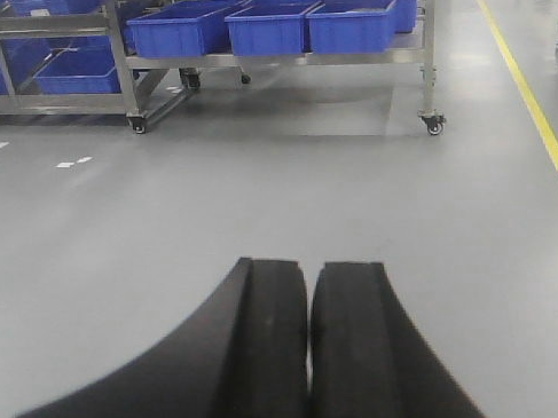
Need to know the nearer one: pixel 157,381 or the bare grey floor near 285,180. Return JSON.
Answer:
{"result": "pixel 157,381"}
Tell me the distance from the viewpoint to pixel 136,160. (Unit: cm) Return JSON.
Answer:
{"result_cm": 256}
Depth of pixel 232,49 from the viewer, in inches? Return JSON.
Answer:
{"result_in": 94}
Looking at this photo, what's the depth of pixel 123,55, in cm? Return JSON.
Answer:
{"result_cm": 279}
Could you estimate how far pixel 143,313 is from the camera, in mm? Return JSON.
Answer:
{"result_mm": 1631}
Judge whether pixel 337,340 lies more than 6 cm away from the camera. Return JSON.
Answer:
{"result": true}
